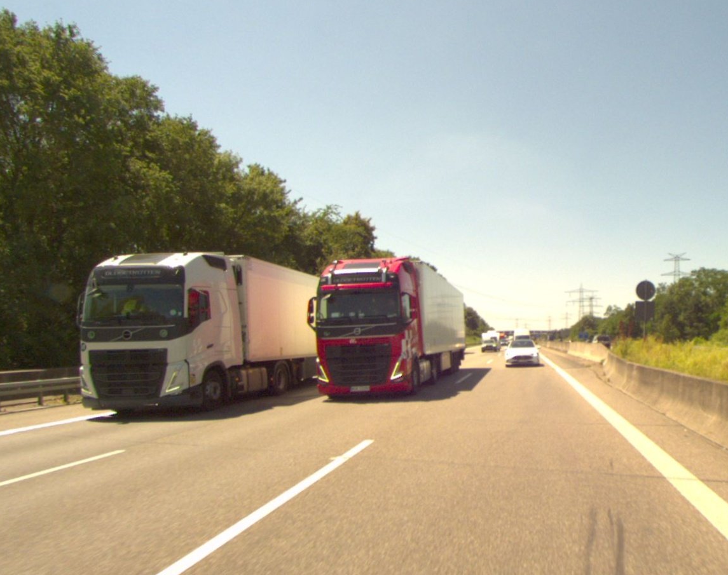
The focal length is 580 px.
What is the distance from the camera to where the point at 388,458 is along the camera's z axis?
26.6 feet

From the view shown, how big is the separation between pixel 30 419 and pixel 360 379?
7.92 metres

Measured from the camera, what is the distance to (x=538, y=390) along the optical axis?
1670 centimetres

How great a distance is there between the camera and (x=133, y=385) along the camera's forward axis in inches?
572

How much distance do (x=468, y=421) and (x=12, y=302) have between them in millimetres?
19625

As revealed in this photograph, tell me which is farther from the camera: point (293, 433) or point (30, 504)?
point (293, 433)

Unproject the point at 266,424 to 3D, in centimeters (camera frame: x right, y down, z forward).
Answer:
(-187, 288, 1274)

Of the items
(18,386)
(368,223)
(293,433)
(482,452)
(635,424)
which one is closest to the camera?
(482,452)

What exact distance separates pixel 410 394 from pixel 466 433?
620cm

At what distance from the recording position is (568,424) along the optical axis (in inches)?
394

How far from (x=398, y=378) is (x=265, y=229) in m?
25.6

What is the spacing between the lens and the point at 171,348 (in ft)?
47.2

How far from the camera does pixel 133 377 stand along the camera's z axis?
47.8ft

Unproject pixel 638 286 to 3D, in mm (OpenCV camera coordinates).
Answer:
(10178, -135, 19915)

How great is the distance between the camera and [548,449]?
7763mm

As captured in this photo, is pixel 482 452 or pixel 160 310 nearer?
pixel 482 452

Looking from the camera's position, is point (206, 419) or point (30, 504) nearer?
point (30, 504)

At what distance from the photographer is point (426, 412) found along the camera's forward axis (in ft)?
42.7

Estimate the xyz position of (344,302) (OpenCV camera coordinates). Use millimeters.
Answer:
(-365, 466, 17453)

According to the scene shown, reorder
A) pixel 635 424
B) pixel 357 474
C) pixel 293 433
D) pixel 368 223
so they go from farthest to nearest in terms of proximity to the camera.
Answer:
1. pixel 368 223
2. pixel 293 433
3. pixel 635 424
4. pixel 357 474

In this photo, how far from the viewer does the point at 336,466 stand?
26.2ft

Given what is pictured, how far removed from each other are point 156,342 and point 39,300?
1413 centimetres

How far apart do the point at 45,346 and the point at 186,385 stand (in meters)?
13.7
